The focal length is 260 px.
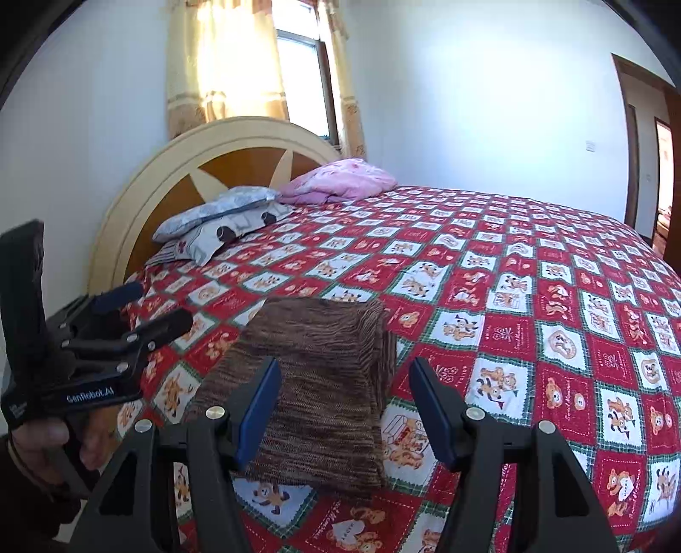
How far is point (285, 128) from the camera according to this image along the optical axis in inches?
50.42

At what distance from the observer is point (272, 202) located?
41.55 inches

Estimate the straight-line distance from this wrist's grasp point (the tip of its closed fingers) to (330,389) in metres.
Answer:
0.124

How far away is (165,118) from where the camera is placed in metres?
0.776

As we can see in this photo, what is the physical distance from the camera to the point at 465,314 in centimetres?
36.3

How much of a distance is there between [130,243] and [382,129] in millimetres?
2275

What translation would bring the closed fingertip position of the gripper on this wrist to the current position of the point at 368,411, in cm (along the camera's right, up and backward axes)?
(2.2, -7.3, -9.3)

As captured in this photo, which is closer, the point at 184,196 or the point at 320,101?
the point at 184,196

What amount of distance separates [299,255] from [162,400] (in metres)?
0.470

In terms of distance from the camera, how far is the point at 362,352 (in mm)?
254

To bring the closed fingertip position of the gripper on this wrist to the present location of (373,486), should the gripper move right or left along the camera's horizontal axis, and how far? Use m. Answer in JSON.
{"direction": "right", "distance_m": 0.022}

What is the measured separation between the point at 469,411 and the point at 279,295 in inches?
16.54

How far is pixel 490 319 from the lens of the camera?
343mm

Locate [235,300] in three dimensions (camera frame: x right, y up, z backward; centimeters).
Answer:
(-20.1, -1.6, -46.1)

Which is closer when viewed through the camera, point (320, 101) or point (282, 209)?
point (282, 209)

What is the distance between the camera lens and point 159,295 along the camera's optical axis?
570mm

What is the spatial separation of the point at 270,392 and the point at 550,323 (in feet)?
1.297

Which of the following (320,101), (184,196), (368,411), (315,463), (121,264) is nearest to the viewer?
(315,463)

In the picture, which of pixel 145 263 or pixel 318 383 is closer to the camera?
pixel 318 383

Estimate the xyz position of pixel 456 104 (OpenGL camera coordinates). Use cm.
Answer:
(97.4, 161.5, -166.3)

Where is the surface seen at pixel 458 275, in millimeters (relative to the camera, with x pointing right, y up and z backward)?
(225, 33, -476)

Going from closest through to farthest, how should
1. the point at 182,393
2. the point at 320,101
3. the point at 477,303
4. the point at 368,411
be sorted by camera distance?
the point at 368,411 < the point at 182,393 < the point at 477,303 < the point at 320,101

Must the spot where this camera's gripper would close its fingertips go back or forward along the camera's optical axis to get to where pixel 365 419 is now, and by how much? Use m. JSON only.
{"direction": "forward", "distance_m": 0.087}

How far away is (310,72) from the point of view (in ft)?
4.821

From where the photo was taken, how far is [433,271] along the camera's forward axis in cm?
49.6

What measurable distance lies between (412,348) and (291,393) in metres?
0.165

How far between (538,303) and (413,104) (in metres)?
2.308
